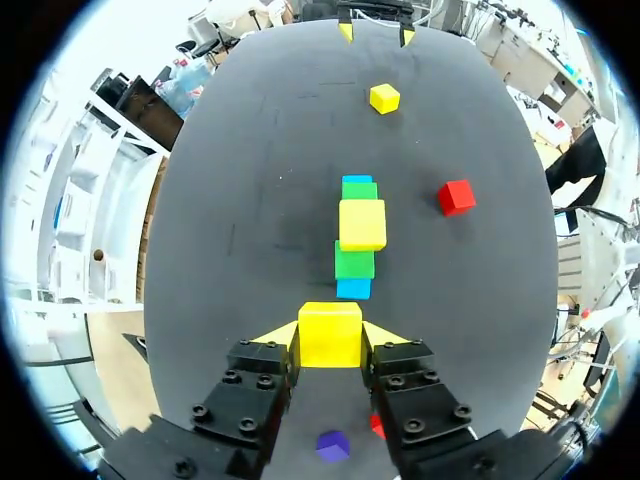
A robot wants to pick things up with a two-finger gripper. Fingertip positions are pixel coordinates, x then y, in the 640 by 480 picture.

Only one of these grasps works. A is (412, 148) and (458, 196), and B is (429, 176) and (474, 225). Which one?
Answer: B

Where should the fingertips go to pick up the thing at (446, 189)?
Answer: [[446, 180], [459, 222]]

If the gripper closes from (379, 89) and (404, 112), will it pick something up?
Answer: Yes

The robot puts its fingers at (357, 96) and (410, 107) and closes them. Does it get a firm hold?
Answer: Yes

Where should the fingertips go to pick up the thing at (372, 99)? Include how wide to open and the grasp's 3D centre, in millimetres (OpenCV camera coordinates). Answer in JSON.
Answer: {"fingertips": [[364, 90], [404, 116]], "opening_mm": 76, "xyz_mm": [78, -204, 245]}

